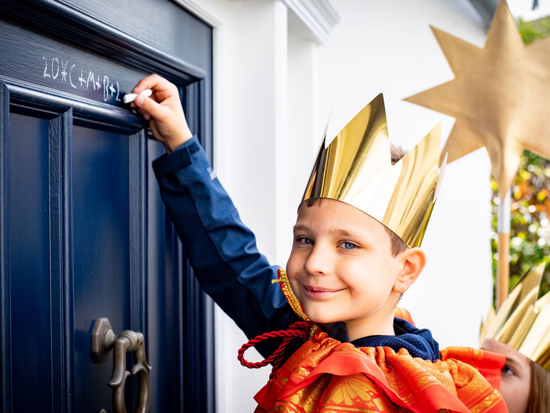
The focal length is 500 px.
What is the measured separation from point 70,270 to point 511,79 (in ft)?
5.00

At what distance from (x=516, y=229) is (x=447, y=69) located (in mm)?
1800

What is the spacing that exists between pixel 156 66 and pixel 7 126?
1.44ft

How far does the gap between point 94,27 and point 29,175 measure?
30 centimetres

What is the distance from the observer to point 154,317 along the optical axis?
4.02 feet

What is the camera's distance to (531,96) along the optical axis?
1.71 m

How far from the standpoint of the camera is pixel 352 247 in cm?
84

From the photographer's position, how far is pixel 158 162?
1.07 m

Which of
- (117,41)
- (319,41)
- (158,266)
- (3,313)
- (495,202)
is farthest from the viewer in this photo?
(495,202)

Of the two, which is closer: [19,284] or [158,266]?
[19,284]

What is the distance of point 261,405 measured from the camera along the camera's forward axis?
2.90 ft

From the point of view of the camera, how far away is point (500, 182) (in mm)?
1681

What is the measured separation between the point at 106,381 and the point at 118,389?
0.11 m

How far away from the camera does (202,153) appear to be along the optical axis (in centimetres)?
108

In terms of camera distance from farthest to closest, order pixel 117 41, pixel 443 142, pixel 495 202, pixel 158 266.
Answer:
pixel 495 202 → pixel 443 142 → pixel 158 266 → pixel 117 41

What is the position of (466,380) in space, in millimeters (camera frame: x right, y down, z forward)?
(340, 309, 878)

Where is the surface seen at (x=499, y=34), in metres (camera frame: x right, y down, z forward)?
(0.77, -0.59, 1.69)

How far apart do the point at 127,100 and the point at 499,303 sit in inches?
59.0

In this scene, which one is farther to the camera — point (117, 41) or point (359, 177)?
point (117, 41)

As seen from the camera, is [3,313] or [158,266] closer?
[3,313]

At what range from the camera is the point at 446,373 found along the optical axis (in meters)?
0.87

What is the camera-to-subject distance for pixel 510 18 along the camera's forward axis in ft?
5.48

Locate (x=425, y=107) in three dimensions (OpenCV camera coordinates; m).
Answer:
(0.54, -0.36, 1.77)
